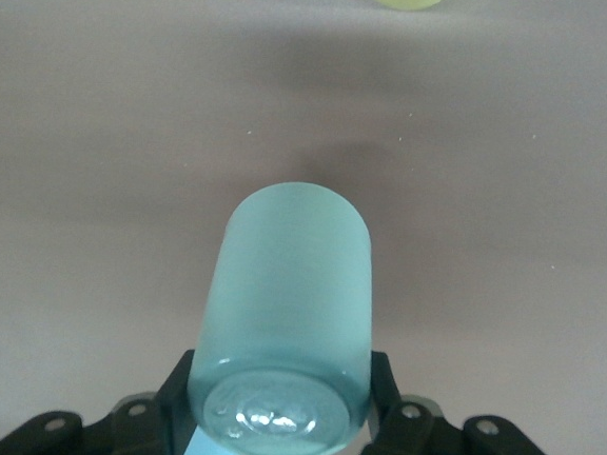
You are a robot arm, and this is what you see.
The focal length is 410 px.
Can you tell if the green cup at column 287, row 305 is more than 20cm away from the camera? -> No.
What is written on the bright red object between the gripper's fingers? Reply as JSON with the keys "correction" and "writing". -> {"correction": "The object between the fingers is pale blue-green, not bright red.", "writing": "none visible"}
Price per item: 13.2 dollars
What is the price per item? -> 13.2 dollars
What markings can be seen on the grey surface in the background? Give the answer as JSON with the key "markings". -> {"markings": "a few tiny white specks scattered about"}
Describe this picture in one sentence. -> A pale blue-green, cup-like object lies on a plain grey surface between two dark gripper fingers, with the edge of something yellow-green at the top of the view.
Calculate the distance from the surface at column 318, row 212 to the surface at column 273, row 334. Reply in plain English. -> Looks like 6.0cm.
